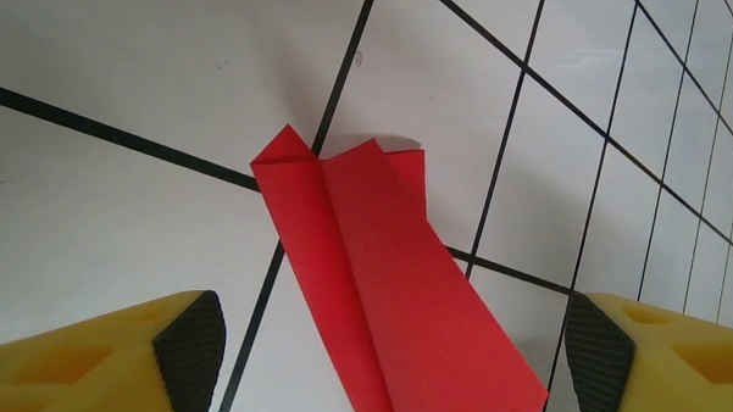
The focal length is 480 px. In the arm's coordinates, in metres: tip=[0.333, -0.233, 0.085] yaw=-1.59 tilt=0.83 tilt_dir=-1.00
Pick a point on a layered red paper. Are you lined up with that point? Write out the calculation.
Layered red paper: at (399, 376)
Going straight down, the gripper lands at: (230, 239)
Error right in the picture ~ 0.045 m
Error up in the picture ~ -0.048 m
Picture right, in the arm's axes = (cos(yaw), sin(yaw)) = (cos(-1.59), sin(-1.59)) = (-0.019, -1.000)
Picture up, in the arm's axes = (-sin(yaw), cos(yaw)) = (1.000, -0.019)
Move = error right * picture right + error up * picture up = 0.045 * (-0.019, -1.000) + (-0.048) * (1.000, -0.019) = (-0.049, -0.044) m
Target = tip + move = (0.333, -0.233) + (-0.049, -0.044) = (0.284, -0.277) m
Distance to move = sqrt((-0.049)**2 + (-0.044)**2) = 0.066 m
Lined up (within 0.02 m)? 0.066 >= 0.02, so no
